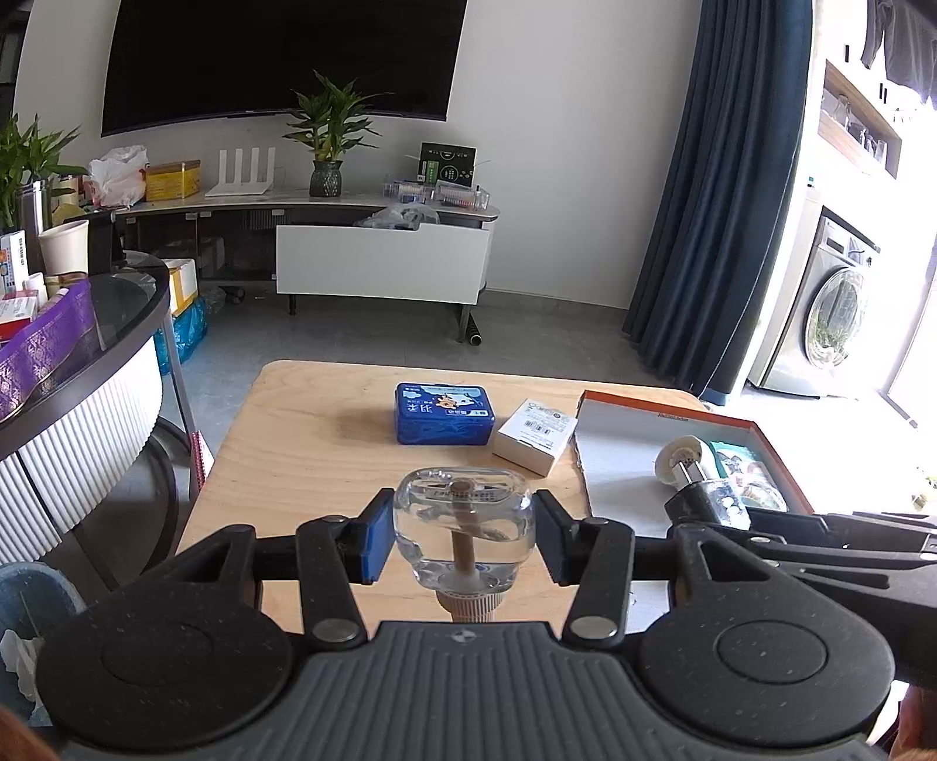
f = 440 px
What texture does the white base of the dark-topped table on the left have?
Vertical ridges
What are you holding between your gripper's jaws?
A clear bottle of liquid, upside down
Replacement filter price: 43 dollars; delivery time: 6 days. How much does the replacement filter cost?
The replacement filter costs 43 dollars.
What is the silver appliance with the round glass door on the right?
A washing machine
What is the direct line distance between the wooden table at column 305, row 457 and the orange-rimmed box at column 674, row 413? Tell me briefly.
They're about 14 inches apart.
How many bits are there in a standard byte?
Eight
